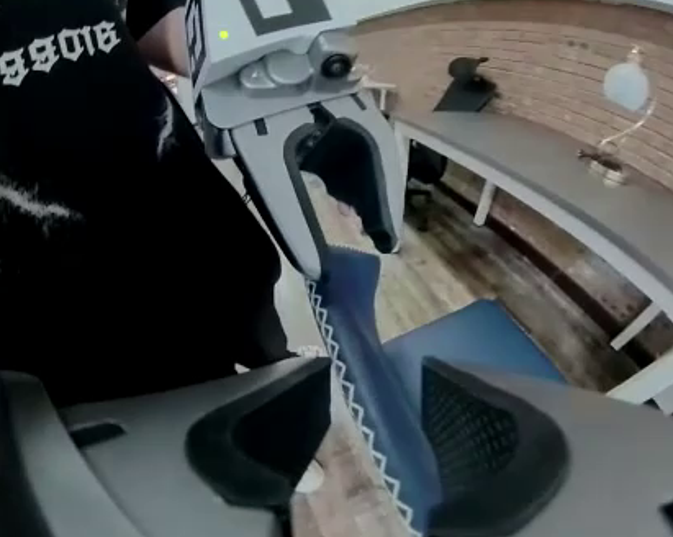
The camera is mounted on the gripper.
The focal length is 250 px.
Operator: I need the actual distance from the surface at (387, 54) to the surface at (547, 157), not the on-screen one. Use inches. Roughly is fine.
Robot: 87
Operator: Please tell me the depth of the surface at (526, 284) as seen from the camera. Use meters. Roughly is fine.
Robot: 1.10
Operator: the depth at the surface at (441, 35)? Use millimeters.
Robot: 1170
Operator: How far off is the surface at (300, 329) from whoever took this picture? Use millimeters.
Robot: 1058
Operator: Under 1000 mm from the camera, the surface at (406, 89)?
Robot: Nope
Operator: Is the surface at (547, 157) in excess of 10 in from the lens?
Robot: Yep
